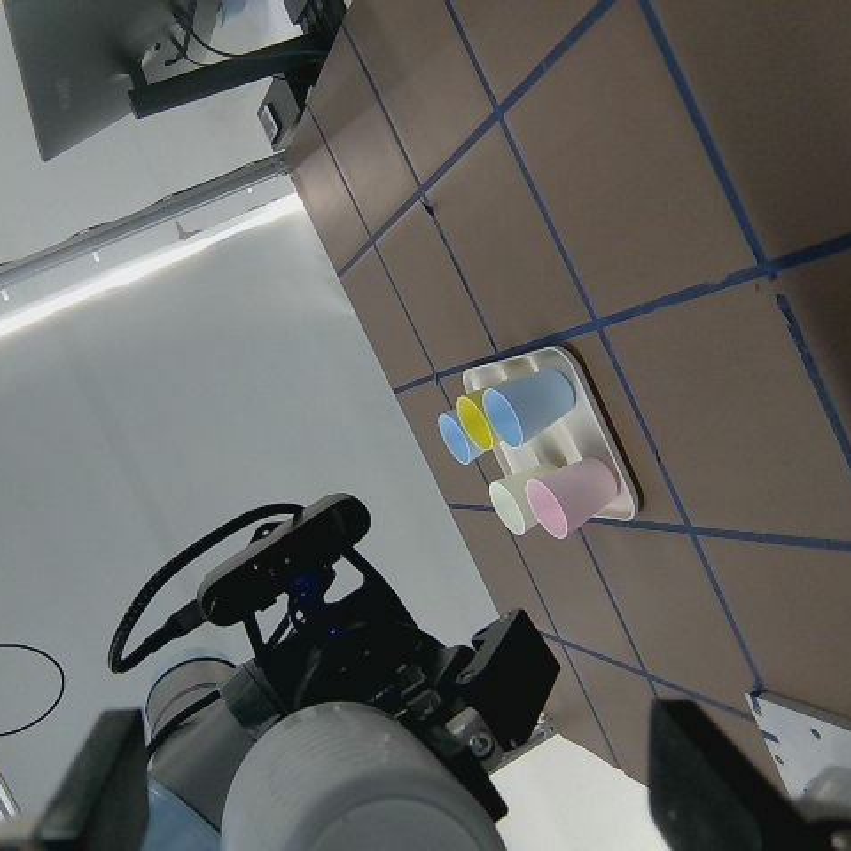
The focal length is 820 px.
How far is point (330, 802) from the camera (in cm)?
24.2
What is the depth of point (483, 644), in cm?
31.8
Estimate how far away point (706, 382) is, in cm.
73.4
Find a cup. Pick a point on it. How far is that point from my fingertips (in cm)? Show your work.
Where the fingertips would meet: pixel (392, 722), depth ~ 16.0 cm
Cup: pixel (569, 495), depth ~ 92.5 cm
Ahead = object depth - fingertip depth = 92.5 - 16.0 = 76.5 cm
Right of the fingertips ~ 25.5 cm
Down from the fingertips ~ 2.1 cm
Total distance = sqrt(ahead**2 + right**2 + down**2) = sqrt(76.5**2 + 25.5**2 + 2.1**2) = 80.7 cm
